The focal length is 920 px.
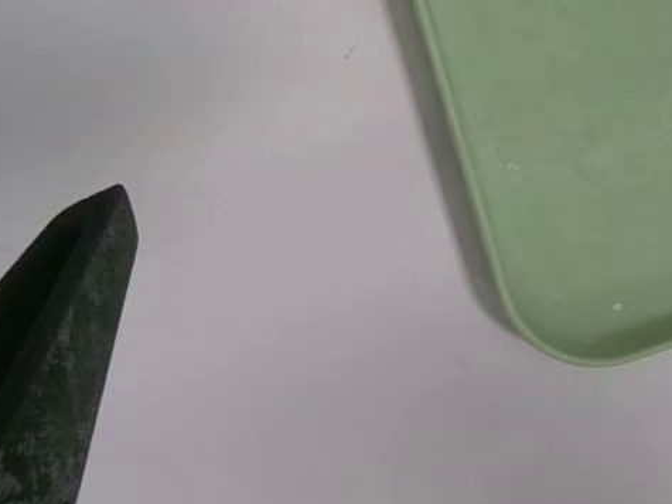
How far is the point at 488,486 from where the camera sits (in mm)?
304

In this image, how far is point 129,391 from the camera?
0.973ft

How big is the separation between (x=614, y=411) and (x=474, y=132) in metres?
0.105

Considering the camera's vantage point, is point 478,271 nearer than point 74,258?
No

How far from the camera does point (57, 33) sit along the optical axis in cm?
27.5

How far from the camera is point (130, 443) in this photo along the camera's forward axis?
300mm

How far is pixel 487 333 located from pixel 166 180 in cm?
11.2

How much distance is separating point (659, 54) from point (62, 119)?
183 millimetres

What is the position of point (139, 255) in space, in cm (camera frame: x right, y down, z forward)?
(-6.0, 0.1, 28.8)

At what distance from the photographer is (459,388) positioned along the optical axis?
29.7 cm

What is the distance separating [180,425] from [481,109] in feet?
0.456

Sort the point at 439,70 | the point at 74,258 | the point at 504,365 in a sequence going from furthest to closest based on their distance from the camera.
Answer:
the point at 504,365 > the point at 439,70 > the point at 74,258

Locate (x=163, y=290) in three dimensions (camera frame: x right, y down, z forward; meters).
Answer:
(-0.053, 0.012, 0.290)

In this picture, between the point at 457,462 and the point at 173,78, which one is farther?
the point at 457,462

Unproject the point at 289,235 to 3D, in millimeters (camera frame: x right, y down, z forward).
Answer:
(-14, -5, 287)

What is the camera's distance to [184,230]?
0.287 m

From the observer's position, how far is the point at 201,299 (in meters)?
0.291

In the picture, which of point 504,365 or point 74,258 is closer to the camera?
point 74,258

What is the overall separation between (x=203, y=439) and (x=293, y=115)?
10.8 cm

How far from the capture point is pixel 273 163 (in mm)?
283

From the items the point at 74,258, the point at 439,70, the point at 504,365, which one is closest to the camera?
the point at 74,258

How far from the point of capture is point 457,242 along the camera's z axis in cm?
28.8
